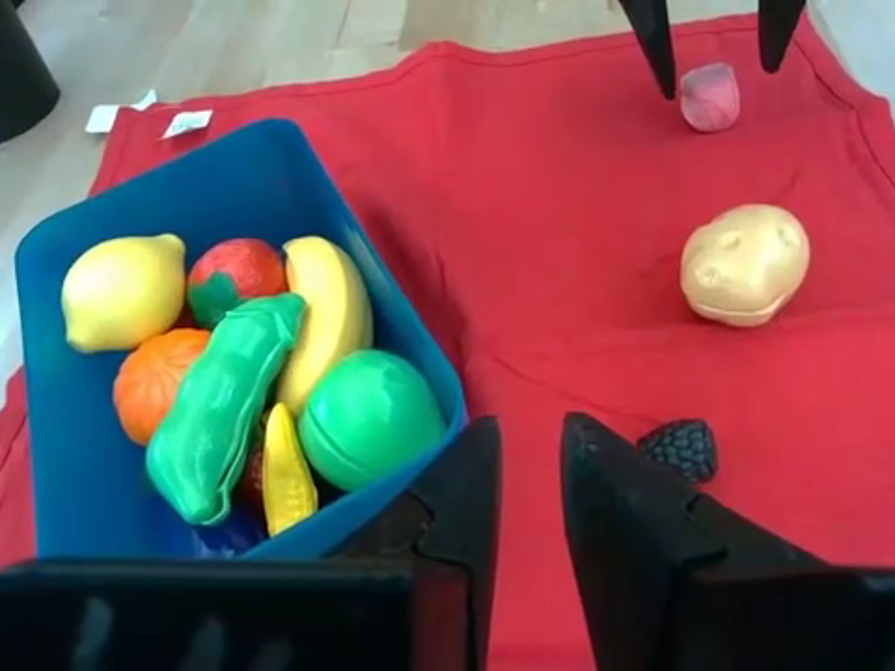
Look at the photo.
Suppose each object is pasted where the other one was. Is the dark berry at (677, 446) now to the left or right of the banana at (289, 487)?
left

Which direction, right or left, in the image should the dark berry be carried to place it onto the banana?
left

